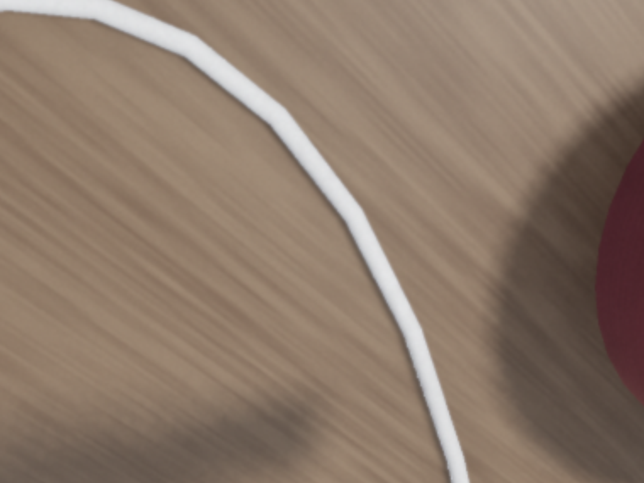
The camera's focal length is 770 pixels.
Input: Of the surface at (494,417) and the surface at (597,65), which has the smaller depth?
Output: The surface at (597,65)
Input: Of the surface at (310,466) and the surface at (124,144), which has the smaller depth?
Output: The surface at (124,144)
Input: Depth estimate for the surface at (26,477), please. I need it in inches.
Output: 5.7 inches
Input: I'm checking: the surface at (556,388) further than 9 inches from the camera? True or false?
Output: False
